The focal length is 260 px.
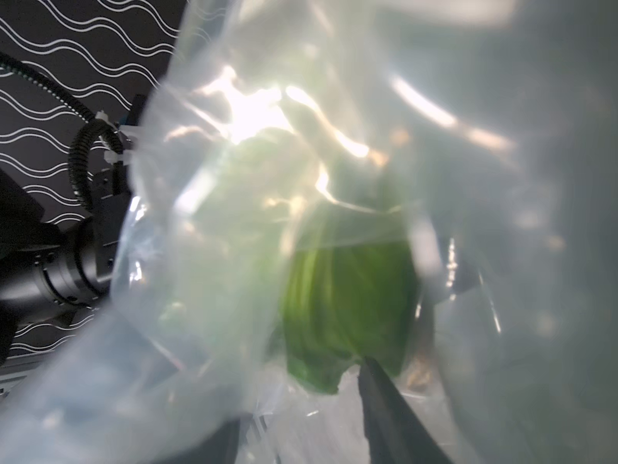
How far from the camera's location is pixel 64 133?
384 mm

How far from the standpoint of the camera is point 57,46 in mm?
346

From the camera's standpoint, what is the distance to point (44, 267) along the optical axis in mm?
167

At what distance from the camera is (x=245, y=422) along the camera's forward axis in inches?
9.33

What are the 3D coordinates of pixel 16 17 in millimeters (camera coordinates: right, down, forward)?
(-375, -257, 319)

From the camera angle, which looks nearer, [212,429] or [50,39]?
[212,429]

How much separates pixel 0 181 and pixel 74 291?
0.252ft

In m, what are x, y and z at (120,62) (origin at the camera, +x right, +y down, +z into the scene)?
(-0.289, -0.243, 0.387)

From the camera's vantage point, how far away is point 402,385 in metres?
0.12

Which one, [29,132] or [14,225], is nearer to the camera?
[14,225]

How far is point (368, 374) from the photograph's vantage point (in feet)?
0.28

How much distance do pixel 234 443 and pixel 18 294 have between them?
188 mm

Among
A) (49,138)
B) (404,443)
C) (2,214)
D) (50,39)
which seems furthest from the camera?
(49,138)

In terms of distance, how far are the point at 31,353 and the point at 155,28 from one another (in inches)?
22.67

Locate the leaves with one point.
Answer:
(345,314)

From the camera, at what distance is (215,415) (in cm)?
7.0

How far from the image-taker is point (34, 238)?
0.546 ft

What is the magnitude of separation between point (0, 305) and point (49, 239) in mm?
48
